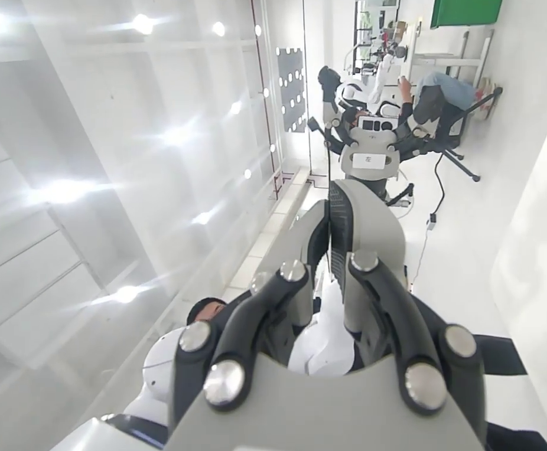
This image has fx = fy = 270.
- what is distance of the spot at pixel <31, 61> to the camera
A rough figure will do.
- 3.3 metres
- What's the distance from my viewpoint to the spot at pixel <63, 371>? A rough figure will do.
- 3.6 metres
- How far away does the spot at pixel <315, 152> sit from the point where this was shot? A rough figure will do.
- 6.9 metres
- is the spot at pixel <155, 142> closer than 11 metres to the camera
Reply YES or NO.
- YES
